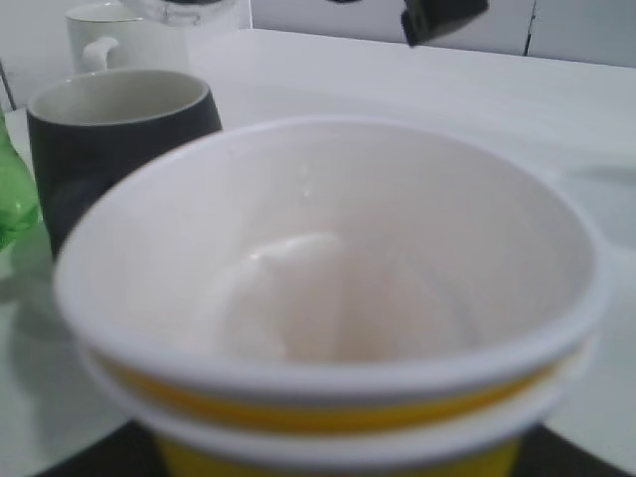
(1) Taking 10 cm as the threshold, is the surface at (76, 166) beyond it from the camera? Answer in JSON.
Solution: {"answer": true}
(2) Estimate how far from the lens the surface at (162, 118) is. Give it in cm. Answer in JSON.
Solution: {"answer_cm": 20.0}
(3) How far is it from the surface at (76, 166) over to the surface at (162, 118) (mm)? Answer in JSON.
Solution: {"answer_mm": 38}
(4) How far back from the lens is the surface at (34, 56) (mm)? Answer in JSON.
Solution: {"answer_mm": 453}
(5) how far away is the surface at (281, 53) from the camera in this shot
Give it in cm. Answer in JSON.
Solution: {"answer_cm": 59.7}
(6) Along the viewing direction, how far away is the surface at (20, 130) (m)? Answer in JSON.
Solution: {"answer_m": 0.394}
